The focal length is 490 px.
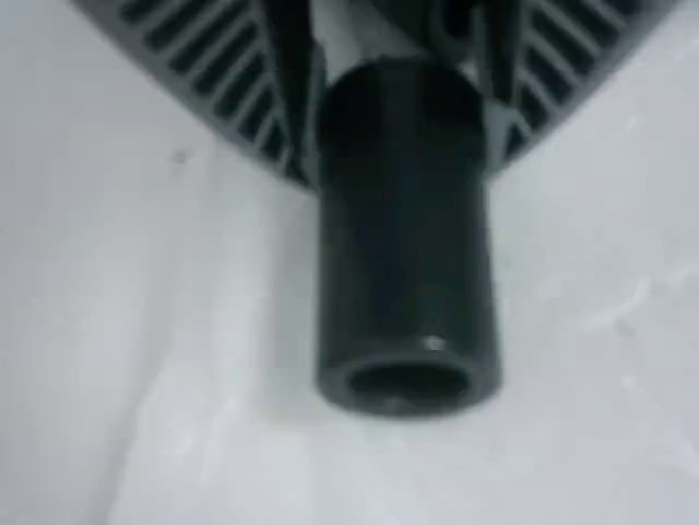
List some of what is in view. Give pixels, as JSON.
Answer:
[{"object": "sleeve", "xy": [407, 253]}]

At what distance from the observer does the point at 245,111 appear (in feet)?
0.327
